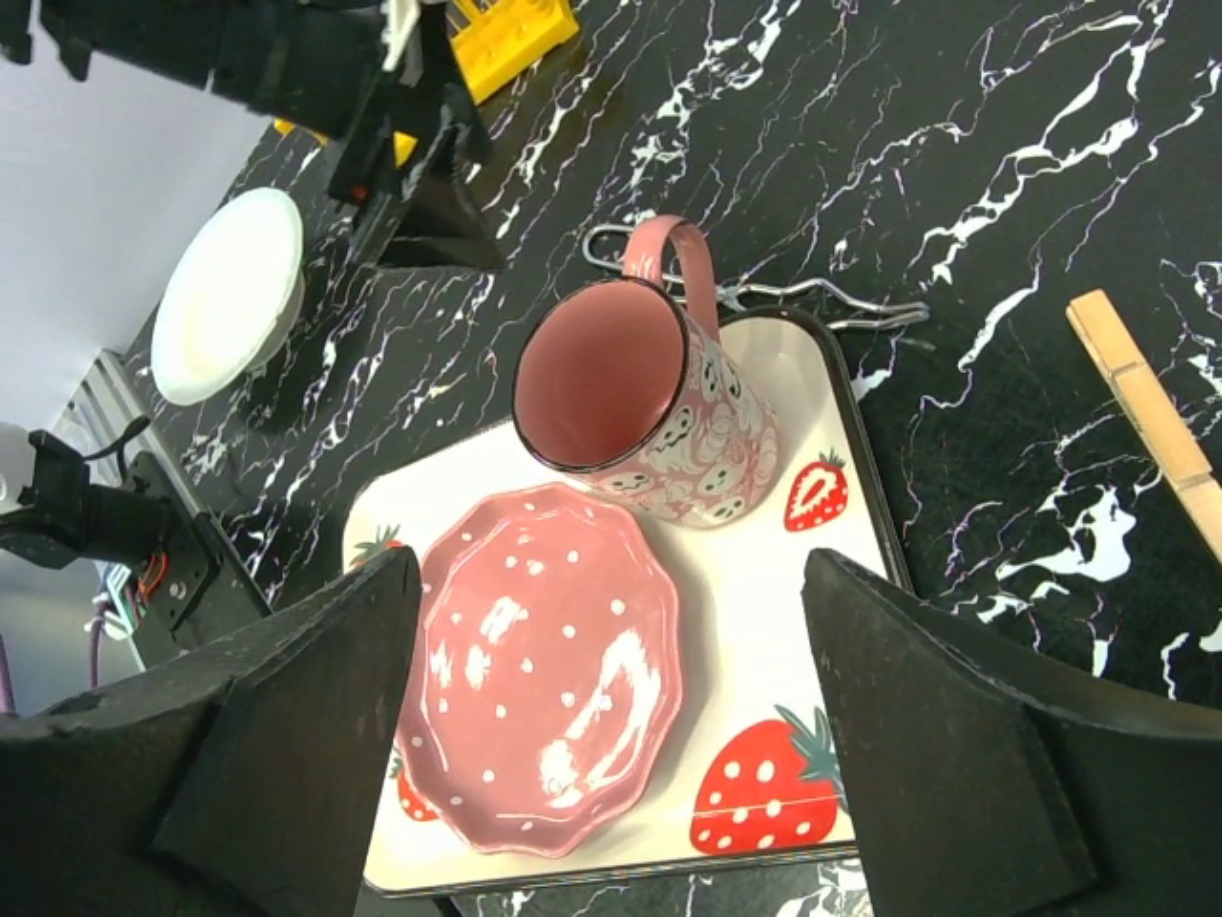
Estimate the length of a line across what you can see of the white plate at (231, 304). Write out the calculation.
Real size ≈ 20.3 cm
Edges: (180, 404), (285, 194)
Size in pixels = √((285 - 180)² + (404 - 194)²) = 235 px
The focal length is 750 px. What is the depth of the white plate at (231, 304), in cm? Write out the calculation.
Distance = focal length × real size / size in pixels = 750 × 20.3 / 235 = 64.8 cm
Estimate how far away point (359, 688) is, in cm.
11.3
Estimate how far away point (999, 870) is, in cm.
7.4
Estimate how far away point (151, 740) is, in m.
0.06
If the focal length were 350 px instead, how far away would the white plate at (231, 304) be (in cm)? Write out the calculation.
Distance = focal length × real size / size in pixels = 350 × 20.3 / 235 = 30.2 cm
